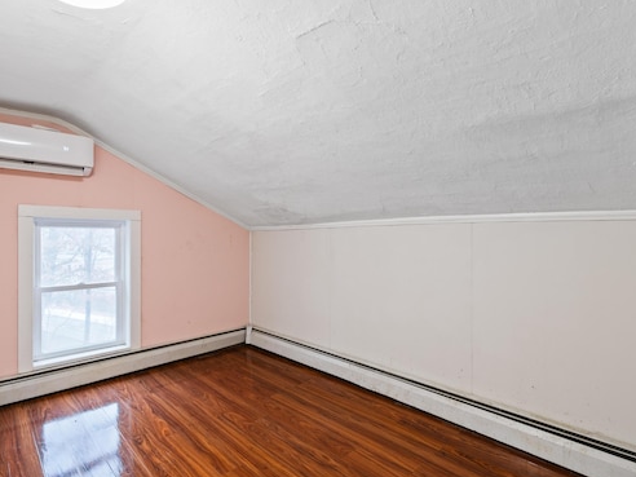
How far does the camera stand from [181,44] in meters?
1.56

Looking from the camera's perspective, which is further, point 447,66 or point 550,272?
point 550,272

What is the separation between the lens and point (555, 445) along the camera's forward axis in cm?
188

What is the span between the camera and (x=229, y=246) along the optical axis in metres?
3.71

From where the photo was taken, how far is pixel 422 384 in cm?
247

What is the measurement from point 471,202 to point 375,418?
1441 mm

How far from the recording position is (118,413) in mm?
2310

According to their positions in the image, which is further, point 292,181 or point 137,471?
point 292,181

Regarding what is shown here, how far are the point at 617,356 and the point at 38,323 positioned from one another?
11.7 feet

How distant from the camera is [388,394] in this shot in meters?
2.61

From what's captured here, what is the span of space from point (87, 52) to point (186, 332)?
2.43 m

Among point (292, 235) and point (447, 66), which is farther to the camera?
point (292, 235)

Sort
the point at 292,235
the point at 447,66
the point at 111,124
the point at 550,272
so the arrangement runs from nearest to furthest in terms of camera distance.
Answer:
the point at 447,66 → the point at 550,272 → the point at 111,124 → the point at 292,235

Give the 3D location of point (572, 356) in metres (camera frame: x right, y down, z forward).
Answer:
(1.27, 0.59, 1.91)

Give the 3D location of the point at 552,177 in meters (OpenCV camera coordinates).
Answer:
(1.05, -0.27, 1.71)

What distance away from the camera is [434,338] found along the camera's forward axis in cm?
243

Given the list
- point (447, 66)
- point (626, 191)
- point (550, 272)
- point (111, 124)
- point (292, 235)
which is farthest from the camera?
point (292, 235)

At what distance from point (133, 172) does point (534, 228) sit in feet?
9.57

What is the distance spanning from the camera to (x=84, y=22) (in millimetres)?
1488

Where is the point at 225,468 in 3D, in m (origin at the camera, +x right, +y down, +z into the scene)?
(-0.46, 1.14, 1.79)

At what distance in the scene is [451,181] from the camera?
198 centimetres

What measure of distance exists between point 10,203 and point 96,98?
0.98m

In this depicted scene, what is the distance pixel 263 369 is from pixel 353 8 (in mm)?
2766
